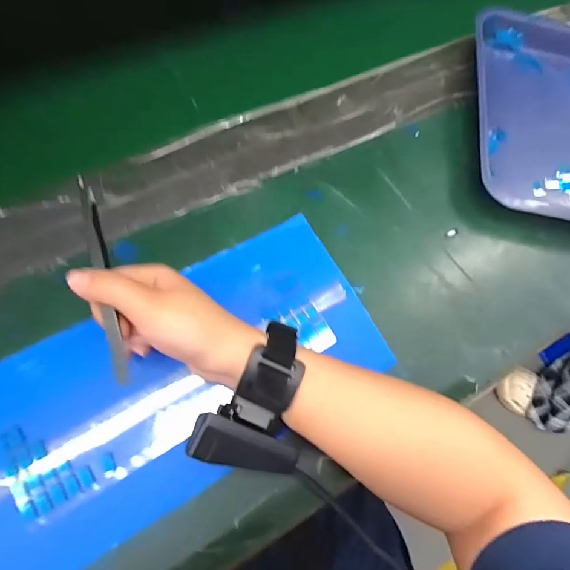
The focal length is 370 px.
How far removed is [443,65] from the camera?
1.499 ft

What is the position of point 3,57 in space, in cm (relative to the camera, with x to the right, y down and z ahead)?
(-28.4, -22.9, 37.7)

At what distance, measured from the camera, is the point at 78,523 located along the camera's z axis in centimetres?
29.1

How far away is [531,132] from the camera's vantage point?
425mm

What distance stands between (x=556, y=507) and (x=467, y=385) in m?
0.104

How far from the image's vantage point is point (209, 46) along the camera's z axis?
1.096 m

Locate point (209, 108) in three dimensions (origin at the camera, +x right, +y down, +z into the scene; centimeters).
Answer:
(-21.1, -49.1, 103.8)

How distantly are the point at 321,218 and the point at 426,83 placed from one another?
233mm

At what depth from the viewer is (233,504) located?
0.873 feet

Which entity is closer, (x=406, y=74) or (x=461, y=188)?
(x=461, y=188)

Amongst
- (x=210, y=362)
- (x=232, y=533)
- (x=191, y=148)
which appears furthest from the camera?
(x=191, y=148)

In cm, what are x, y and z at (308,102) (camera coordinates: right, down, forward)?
(2.6, -20.0, 41.1)

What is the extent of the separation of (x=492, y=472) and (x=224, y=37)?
50.32 inches

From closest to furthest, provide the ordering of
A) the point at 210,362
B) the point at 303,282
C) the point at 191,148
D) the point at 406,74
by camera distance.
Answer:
1. the point at 210,362
2. the point at 303,282
3. the point at 191,148
4. the point at 406,74

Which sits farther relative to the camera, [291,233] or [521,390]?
[521,390]

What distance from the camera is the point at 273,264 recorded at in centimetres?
33.0

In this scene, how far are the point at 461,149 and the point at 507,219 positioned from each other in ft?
0.306

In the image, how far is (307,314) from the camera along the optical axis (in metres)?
0.312

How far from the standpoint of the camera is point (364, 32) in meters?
1.352

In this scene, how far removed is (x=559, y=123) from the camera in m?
0.443

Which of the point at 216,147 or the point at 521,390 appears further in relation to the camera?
the point at 521,390

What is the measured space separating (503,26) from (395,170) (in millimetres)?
265

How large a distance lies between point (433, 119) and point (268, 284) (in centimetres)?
27.7
